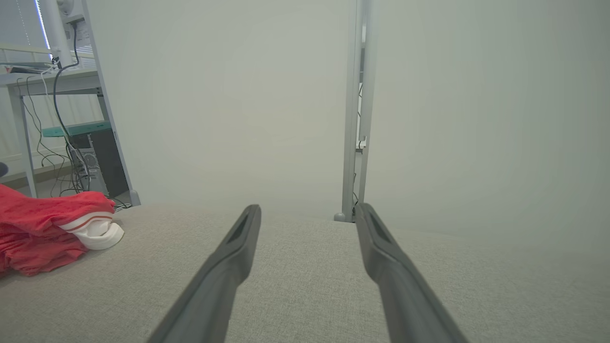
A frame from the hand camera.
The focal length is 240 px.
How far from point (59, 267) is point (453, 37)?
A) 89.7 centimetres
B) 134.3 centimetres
A) 89.7 centimetres

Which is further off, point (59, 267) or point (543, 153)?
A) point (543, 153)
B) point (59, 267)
A) point (543, 153)

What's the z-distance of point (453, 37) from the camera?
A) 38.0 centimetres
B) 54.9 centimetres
B) 54.9 centimetres

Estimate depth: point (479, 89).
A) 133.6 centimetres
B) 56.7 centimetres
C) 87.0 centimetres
B) 56.7 centimetres

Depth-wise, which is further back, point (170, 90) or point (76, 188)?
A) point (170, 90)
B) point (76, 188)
B) point (76, 188)

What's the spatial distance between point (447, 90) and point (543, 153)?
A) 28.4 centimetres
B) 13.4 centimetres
A) 28.4 centimetres

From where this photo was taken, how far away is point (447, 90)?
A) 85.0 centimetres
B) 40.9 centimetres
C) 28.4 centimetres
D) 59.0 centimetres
D) 59.0 centimetres

